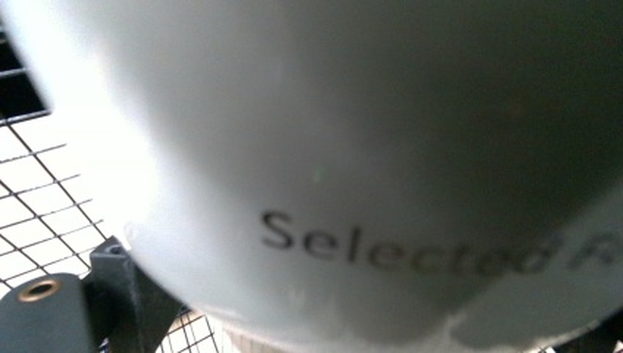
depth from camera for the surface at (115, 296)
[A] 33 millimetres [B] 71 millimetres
B
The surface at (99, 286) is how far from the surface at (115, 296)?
4 millimetres
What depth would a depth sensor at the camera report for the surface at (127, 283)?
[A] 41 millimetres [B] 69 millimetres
B
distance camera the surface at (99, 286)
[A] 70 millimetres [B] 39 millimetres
A
